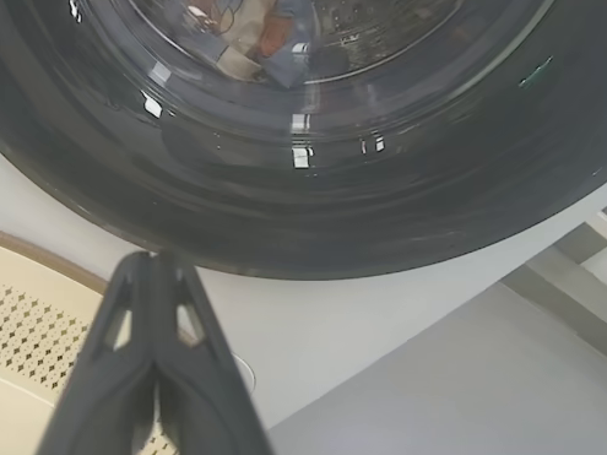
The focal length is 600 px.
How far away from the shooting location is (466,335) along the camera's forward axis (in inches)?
50.81

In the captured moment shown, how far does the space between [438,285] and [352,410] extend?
417 mm

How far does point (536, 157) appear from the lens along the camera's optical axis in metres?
0.401

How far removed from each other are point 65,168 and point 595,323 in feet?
5.462

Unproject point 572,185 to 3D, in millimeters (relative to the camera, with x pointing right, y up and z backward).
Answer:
(161, 26, -406)

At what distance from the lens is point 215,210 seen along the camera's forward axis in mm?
419

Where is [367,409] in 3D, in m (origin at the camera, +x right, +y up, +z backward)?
(0.087, -0.259, -0.904)

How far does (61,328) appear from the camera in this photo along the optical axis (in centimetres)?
50.9

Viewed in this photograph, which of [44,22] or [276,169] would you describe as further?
[276,169]

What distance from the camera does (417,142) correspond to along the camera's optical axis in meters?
0.407

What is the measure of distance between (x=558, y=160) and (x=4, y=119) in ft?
1.145

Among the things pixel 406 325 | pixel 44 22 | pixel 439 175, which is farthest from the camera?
pixel 406 325

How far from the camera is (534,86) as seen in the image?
386 millimetres

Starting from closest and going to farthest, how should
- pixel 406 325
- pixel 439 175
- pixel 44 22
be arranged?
1. pixel 44 22
2. pixel 439 175
3. pixel 406 325

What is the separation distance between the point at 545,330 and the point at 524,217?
4.304ft

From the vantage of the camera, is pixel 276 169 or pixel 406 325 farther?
pixel 406 325

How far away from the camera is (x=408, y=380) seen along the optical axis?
1.030m

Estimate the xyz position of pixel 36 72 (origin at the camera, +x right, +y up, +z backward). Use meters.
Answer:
(-0.166, 0.098, -0.351)

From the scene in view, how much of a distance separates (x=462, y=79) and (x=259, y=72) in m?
0.130

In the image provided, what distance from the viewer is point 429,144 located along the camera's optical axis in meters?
0.406

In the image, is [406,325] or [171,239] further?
[406,325]

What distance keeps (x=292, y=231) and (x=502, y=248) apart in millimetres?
169

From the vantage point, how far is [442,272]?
0.507m
